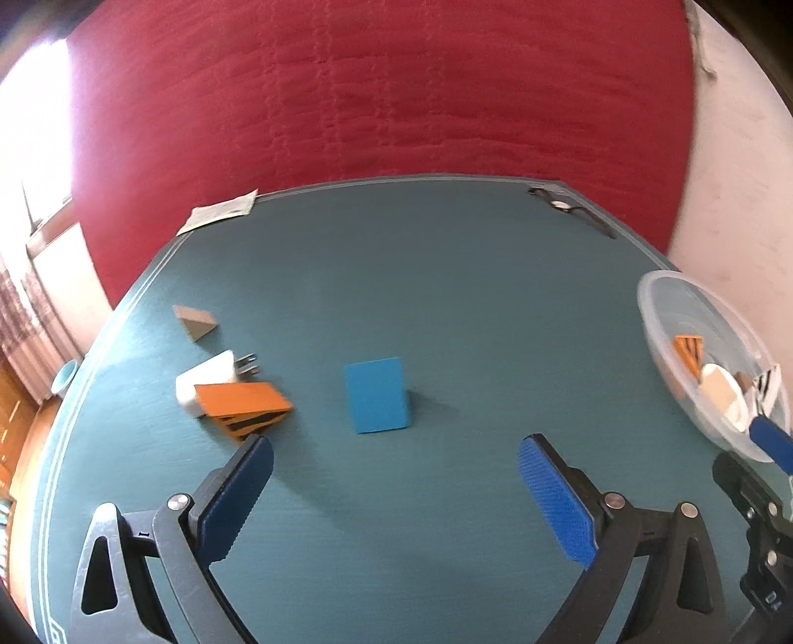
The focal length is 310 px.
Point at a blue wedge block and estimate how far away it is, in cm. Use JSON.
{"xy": [379, 397], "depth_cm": 15.7}
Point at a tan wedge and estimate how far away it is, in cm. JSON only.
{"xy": [196, 321], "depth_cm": 20.5}
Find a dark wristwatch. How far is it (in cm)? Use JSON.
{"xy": [570, 206], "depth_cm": 39.2}
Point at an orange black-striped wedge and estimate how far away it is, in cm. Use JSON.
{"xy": [243, 409], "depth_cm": 14.0}
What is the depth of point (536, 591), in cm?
9.4
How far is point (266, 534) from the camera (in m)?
0.118
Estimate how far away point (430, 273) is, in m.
0.265
